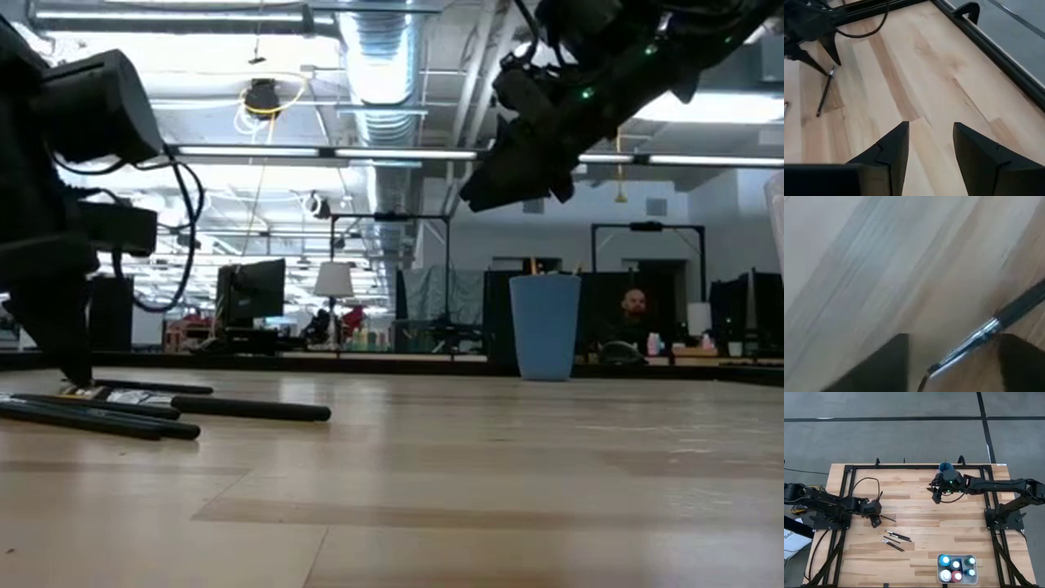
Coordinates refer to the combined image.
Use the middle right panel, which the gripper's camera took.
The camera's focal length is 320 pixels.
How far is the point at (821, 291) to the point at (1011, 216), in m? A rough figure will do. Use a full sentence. The point at (821, 291) and the point at (1011, 216) sit about 0.07 meters from each other.
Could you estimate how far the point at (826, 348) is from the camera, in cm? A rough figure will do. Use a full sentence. Seen from the camera, the point at (826, 348) lies at a depth of 10 centimeters.
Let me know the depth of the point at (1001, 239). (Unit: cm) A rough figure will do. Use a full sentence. The camera is separated from the point at (1001, 239) by 10 centimeters.
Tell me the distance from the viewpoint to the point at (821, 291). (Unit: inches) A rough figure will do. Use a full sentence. The point at (821, 291) has a depth from the camera of 4 inches.
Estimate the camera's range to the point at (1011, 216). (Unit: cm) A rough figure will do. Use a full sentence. The point at (1011, 216) sits 10 centimeters from the camera.
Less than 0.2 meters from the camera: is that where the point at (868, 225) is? yes
